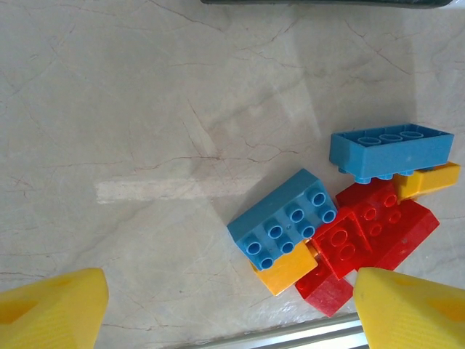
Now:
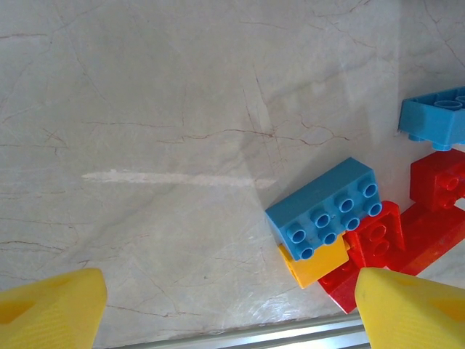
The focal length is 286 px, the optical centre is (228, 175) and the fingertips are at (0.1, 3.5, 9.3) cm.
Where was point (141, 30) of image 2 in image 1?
[81, 86]
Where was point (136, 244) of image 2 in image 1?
[110, 266]
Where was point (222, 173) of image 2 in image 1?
[178, 196]
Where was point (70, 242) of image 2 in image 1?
[50, 269]
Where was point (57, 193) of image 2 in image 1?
[32, 229]
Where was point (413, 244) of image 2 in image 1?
[375, 246]
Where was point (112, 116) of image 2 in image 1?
[68, 159]
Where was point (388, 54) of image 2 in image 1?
[319, 71]
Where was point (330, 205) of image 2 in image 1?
[282, 216]
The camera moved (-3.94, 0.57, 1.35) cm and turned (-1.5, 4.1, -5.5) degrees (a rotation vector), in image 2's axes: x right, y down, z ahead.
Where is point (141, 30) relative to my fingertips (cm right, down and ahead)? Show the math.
Same point in image 1: (81, 86)
Lens distortion: small
Corrected for the turn = (81, 86) rotated by (1.5, -4.1, 5.5) degrees = (63, 59)
Parallax in x = 63 - 141 = -78 px
Pixels from centre = 63 - 228 = -165 px
Depth = (focal length * move right - pixels from centre * move ahead) / parallax = (286 * (-3.94) - (-165) * 1.35) / (-78) = (-1126.84 - (-222.75)) / (-78) = -904.09 / (-78) = 11.6 cm
Right of the camera = (x - centre x) * depth / focal length = (141 - 228) * 11.6 / 286 = -3.5 cm
Down from the camera = (y - centre y) * depth / focal length = (30 - 175) * 11.6 / 286 = -5.9 cm
From the fingertips = (right, down, depth) - fingertips = (-3.5, -5.9, 11.6) - (0.1, 3.5, 9.3) = (-3.6, -9.4, 2.3) cm
Would the fingertips close on that exact spot? no
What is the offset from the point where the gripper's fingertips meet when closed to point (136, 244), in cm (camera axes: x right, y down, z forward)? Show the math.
Same point in image 1: (110, 266)
Lens distortion: small
Corrected for the turn = (110, 266) rotated by (1.5, -4.1, 5.5) degrees = (78, 248)
Parallax in x = 78 - 136 = -58 px
Pixels from centre = 78 - 228 = -150 px
Depth = (focal length * move right - pixels from centre * move ahead) / parallax = (286 * (-3.94) - (-150) * 1.35) / (-58) = (-1126.84 - (-202.5)) / (-58) = -924.34 / (-58) = 15.9 cm
Right of the camera = (x - centre x) * depth / focal length = (136 - 228) * 15.9 / 286 = -5.1 cm
Down from the camera = (y - centre y) * depth / focal length = (244 - 175) * 15.9 / 286 = 3.8 cm
From the fingertips = (right, down, depth) - fingertips = (-5.1, 3.8, 15.9) - (0.1, 3.5, 9.3) = (-5.2, 0.3, 6.6) cm
Would the fingertips close on that exact spot? no
